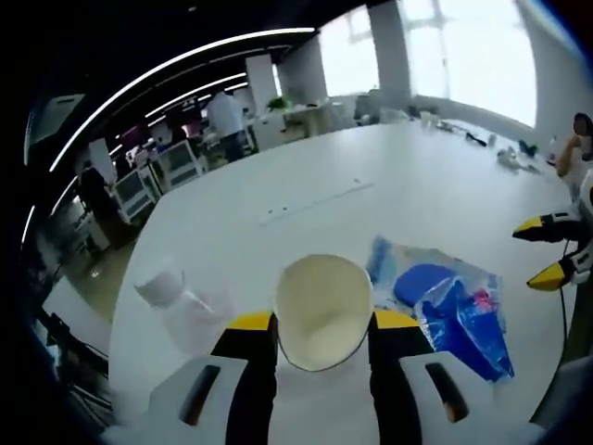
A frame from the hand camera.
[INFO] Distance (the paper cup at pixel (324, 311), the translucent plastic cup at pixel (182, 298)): 8.8 cm
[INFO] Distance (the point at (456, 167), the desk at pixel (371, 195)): 35.7 cm
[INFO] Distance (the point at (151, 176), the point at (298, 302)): 362.7 cm
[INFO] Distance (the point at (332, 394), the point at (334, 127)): 309.8 cm
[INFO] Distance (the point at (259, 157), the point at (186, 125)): 261.0 cm
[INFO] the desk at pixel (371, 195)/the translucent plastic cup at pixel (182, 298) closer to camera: the translucent plastic cup
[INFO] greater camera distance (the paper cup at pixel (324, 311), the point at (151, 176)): the point at (151, 176)
